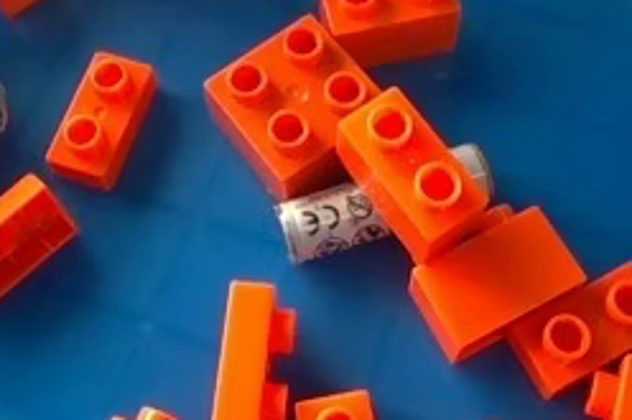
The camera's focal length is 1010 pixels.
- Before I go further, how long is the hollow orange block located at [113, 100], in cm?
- Maybe 2.8 centimetres.
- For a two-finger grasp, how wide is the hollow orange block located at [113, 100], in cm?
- Just about 1.6 centimetres.
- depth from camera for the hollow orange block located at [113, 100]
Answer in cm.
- The hollow orange block located at [113, 100] sits about 22.0 centimetres away.
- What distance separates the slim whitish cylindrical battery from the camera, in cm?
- That's 20.1 centimetres.
